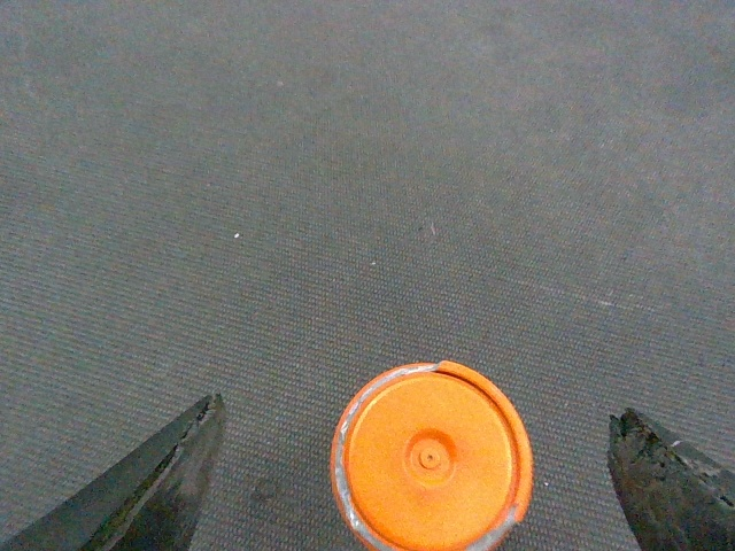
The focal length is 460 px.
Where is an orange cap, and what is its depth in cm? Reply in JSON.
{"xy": [432, 462], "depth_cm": 9.0}
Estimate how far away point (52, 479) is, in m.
0.170
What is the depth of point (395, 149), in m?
0.241
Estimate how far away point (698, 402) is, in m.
0.185
